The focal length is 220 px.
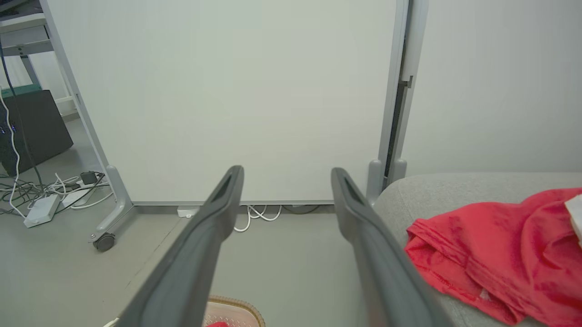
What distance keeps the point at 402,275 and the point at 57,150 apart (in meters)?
2.503

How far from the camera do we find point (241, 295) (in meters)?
0.594

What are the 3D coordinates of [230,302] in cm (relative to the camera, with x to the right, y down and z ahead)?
(-11.4, 27.3, 42.4)

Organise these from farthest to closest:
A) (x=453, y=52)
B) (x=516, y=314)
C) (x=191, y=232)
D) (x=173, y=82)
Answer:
(x=173, y=82) > (x=453, y=52) > (x=516, y=314) > (x=191, y=232)

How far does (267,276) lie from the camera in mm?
646

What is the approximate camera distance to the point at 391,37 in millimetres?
570

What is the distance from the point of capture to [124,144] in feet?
2.518

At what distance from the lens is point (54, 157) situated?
1.663m

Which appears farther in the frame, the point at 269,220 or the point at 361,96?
the point at 269,220

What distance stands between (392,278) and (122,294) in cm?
82.4

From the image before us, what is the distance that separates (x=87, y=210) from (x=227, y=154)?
784 mm

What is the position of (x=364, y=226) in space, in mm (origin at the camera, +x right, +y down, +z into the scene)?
(25, 21, 72)

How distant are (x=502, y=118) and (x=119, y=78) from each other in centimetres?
116.0

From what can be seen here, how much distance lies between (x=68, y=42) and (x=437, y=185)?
1032 mm

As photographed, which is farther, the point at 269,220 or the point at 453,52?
the point at 269,220

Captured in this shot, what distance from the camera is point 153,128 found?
0.732 metres

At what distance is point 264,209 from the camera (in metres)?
0.902

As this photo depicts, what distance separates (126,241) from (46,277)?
245mm

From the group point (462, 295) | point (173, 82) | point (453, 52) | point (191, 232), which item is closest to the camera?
point (191, 232)

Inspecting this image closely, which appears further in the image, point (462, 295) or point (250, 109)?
point (250, 109)

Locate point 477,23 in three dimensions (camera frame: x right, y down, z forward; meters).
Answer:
(0.476, -0.349, 0.531)

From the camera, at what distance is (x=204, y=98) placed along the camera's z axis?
26.62 inches

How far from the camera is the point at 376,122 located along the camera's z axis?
2.219 ft
